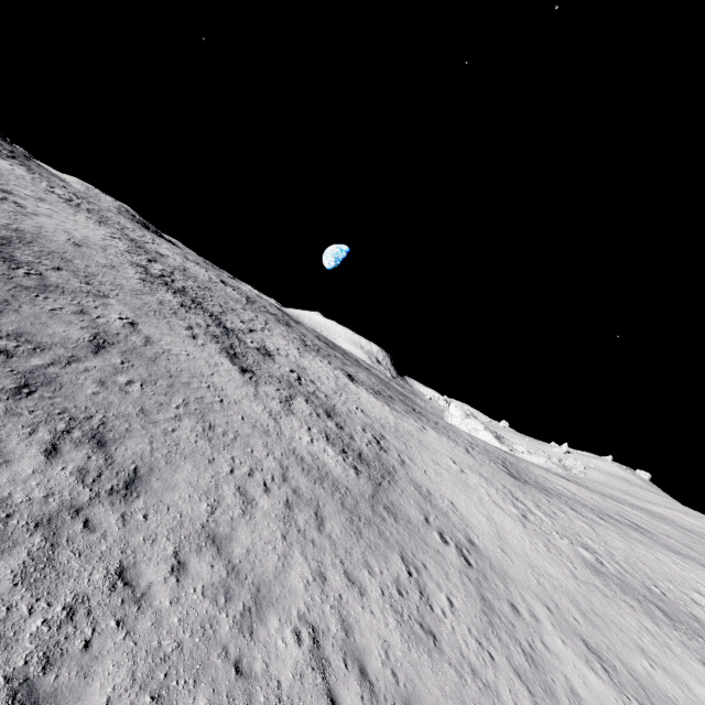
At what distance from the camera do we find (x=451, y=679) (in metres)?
8.88

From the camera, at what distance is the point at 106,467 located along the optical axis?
347 inches

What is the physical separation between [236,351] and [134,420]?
41.3 feet

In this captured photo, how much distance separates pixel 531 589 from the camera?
585 inches

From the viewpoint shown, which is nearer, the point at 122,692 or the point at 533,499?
the point at 122,692

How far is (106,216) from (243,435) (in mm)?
54901

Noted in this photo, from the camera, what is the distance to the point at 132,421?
10922mm

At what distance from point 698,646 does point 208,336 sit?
3076 centimetres

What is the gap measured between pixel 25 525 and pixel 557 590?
19.4 metres

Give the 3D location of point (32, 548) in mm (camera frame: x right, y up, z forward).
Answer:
(-5773, -3527, 6359)

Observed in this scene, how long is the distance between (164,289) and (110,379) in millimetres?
18050

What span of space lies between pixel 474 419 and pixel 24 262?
238 feet

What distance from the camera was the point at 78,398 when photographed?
34.3 feet

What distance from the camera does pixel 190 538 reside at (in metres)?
8.37

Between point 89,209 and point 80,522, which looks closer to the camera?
point 80,522

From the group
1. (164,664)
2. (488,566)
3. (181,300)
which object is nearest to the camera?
(164,664)

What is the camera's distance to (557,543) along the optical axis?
2116cm

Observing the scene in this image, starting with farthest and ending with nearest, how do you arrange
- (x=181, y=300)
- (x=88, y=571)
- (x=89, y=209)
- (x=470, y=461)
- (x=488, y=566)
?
1. (x=89, y=209)
2. (x=470, y=461)
3. (x=181, y=300)
4. (x=488, y=566)
5. (x=88, y=571)

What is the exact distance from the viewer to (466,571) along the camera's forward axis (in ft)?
45.0

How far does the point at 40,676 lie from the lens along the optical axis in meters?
5.02

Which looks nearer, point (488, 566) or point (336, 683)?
point (336, 683)

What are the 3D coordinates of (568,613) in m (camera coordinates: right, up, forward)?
(8.99, -10.82, 14.64)

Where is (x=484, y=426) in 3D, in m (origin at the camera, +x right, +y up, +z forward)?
(25.72, -14.53, 68.88)
